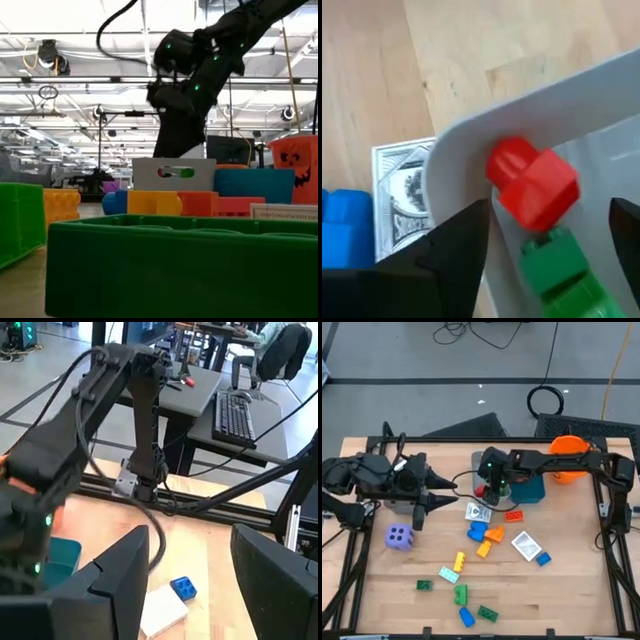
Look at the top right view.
| left-right and up-down from the tool axis to the green brick at column 564, row 269 | 1 cm to the right / 4 cm down |
| jaws-to-red brick at column 533, row 186 translation | 1 cm to the left / 0 cm up / 1 cm forward |
